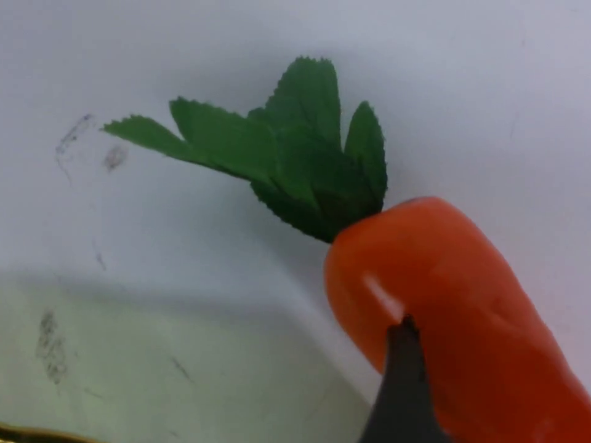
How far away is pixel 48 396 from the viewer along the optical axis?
16.3 cm

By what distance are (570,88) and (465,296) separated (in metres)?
0.10

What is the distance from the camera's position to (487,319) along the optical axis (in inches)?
4.92

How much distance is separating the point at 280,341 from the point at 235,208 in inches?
1.73

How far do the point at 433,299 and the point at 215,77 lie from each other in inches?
4.34

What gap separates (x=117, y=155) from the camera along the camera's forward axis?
0.18 metres

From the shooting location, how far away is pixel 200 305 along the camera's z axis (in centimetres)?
16.7

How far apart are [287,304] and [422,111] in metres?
0.08

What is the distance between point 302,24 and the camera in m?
0.20

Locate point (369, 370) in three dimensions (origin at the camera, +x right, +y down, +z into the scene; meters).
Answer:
(0.021, 0.042, 0.157)

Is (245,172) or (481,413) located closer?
(481,413)

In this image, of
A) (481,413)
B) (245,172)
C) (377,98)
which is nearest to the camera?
(481,413)

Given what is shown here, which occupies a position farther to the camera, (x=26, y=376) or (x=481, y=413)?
(x=26, y=376)

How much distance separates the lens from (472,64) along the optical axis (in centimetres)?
18.5

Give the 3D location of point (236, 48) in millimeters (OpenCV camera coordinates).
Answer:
(-20, -59, 194)

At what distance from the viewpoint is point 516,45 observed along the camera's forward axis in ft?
0.61

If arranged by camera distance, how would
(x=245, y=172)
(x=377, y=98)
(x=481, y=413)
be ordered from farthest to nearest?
(x=377, y=98) → (x=245, y=172) → (x=481, y=413)

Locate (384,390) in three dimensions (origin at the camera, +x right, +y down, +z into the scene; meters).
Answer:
(0.014, 0.027, 0.089)

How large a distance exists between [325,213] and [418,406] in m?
0.07

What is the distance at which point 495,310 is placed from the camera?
0.13 meters

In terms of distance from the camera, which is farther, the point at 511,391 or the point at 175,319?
the point at 175,319

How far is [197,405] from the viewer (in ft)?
0.52

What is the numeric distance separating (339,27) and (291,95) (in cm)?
3.3
